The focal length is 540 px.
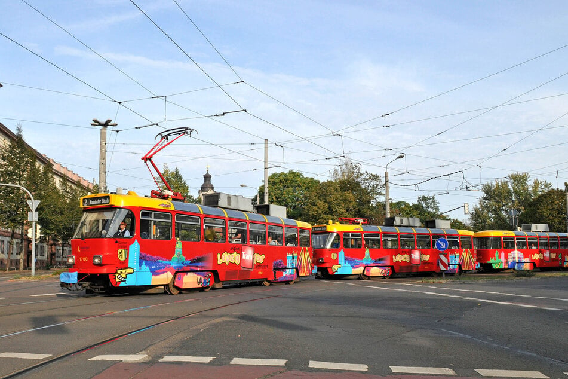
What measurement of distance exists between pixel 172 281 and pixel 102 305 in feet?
13.9

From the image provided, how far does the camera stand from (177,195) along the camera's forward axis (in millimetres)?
17719

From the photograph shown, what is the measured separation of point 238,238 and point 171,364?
13725mm

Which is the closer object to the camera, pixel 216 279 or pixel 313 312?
pixel 313 312

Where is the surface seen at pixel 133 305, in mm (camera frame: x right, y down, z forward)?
(-3435, 2651, 12406)

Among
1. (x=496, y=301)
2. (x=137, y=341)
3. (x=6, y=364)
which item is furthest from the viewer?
(x=496, y=301)

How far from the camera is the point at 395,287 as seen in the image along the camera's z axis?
68.6ft

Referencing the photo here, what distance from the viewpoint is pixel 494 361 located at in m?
6.56

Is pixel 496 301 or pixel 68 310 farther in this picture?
pixel 496 301

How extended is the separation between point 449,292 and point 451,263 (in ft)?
59.7

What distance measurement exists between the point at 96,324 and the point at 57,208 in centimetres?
5151

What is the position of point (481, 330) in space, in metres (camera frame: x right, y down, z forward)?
(3.34, 2.38, 9.19)

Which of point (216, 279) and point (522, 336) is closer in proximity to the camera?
point (522, 336)

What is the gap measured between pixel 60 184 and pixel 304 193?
30.9 metres

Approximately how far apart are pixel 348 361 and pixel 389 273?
23947mm

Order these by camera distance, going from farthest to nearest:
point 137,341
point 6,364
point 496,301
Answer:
point 496,301
point 137,341
point 6,364

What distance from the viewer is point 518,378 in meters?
5.73

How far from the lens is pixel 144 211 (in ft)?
51.2

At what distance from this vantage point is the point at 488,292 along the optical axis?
17875mm

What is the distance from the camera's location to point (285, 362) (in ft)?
20.8

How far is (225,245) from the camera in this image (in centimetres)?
1900

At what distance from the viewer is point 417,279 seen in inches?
1073

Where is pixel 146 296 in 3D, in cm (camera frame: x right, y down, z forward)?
(-390, 304, 1543)
